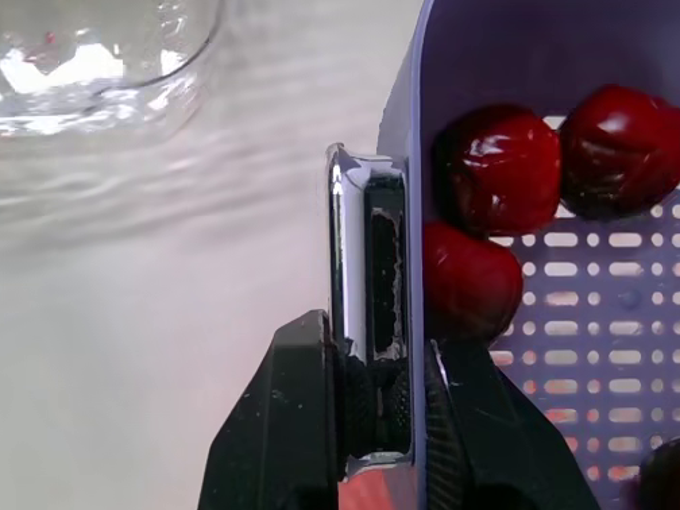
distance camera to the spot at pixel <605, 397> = 138 millimetres.
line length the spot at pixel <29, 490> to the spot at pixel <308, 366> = 192 millimetres.
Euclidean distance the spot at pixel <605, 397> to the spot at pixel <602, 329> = 18 millimetres.
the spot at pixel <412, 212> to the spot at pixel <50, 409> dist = 196 millimetres.
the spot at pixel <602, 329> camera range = 137 millimetres.
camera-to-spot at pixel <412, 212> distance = 76 millimetres.
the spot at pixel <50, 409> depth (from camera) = 207 millimetres.
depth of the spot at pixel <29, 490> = 200 millimetres.
